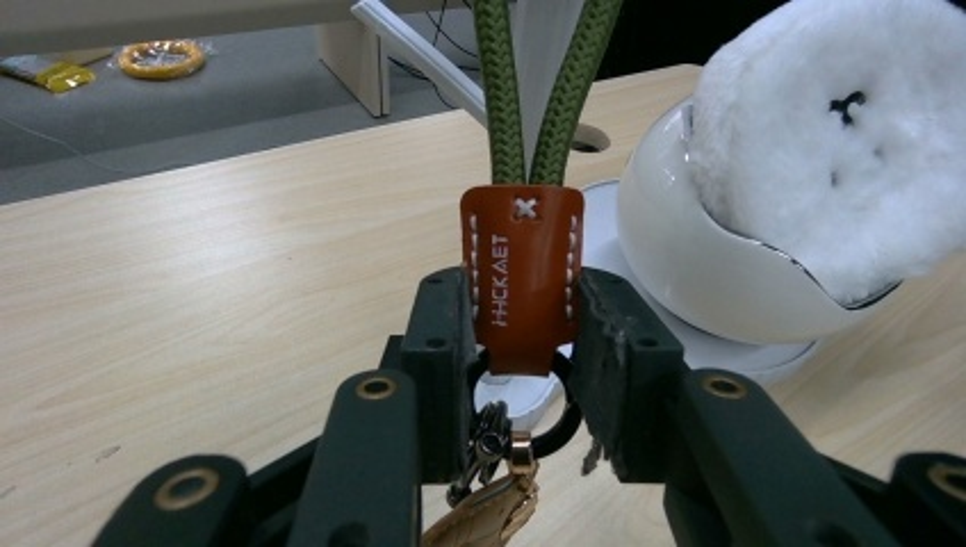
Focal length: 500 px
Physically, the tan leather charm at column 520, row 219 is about 0.03 m in length.
